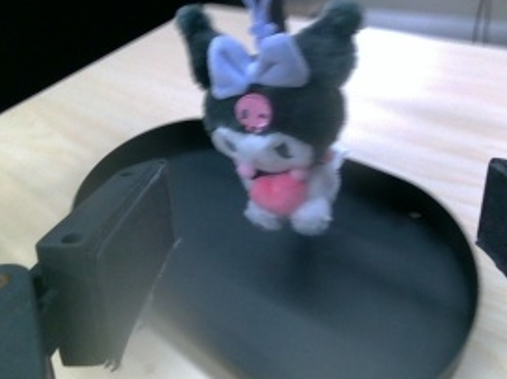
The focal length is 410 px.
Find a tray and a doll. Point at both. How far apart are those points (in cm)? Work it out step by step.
Tray: pixel (344, 303), depth ≈ 24.0 cm
Doll: pixel (273, 99), depth ≈ 19.0 cm
Offset in the image plane ≈ 12.1 cm
Depth offset = 24.0 - 19.0 = 5.0 cm
Total distance = √(offset in the image plane² + depth offset²) = √(12.1² + 5.0²) = 13.1 cm
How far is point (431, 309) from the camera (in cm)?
22.8
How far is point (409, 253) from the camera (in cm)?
25.8
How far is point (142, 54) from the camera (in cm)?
55.6
